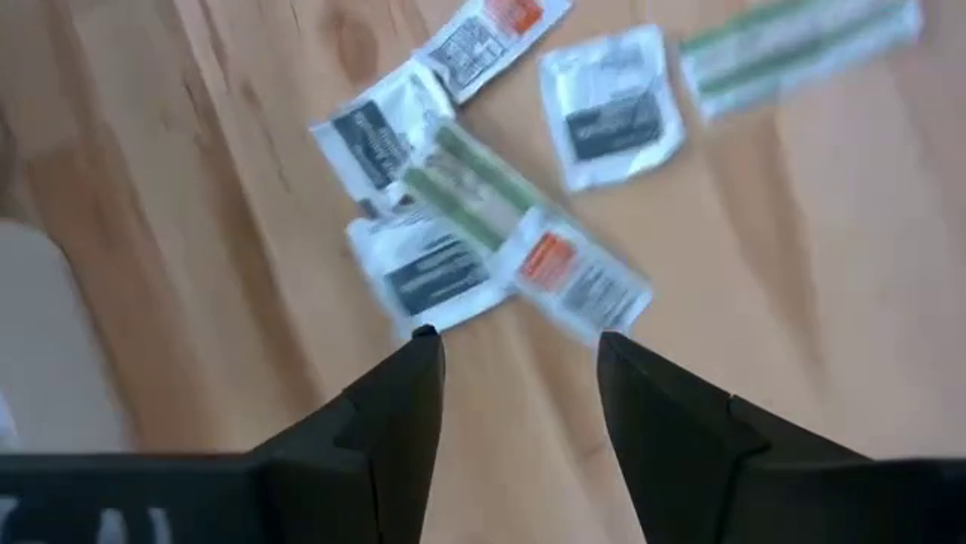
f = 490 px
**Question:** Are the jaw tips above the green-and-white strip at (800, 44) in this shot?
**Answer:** no

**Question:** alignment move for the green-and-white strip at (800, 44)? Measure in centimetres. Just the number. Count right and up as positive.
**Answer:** (11.6, 7.6)

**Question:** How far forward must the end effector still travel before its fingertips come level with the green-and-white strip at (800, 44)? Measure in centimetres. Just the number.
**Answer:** 11.8

